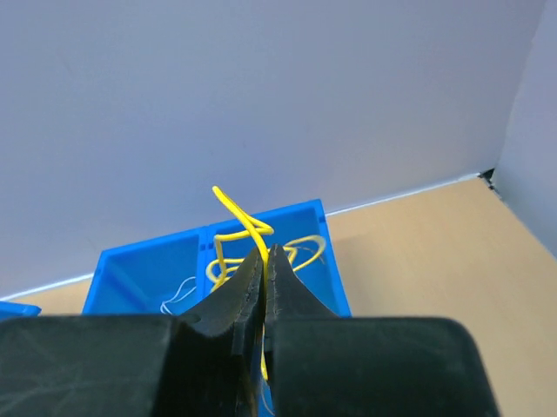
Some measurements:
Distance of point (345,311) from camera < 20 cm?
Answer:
No.
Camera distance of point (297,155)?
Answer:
48.1 cm from the camera.
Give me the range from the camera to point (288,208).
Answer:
Around 44.6 cm.
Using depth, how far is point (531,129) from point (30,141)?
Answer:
roughly 66.9 cm
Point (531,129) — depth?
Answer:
It's about 48.4 cm away.
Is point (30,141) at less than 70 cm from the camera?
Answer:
Yes.
